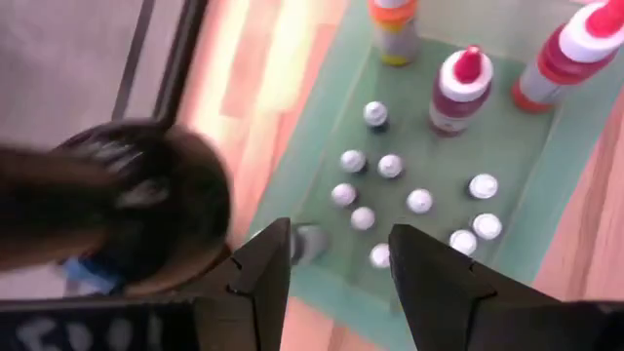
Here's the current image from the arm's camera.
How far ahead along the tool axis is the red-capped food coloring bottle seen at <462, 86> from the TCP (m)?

That'd be 0.088 metres.

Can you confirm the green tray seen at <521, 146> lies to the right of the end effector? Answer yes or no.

yes

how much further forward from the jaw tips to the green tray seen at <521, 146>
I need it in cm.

15.0 centimetres or so.

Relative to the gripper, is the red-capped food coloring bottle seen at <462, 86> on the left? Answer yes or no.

no

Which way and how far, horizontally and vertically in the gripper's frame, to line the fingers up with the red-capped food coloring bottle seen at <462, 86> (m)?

It's 0.073 metres to the right and 0.044 metres up.

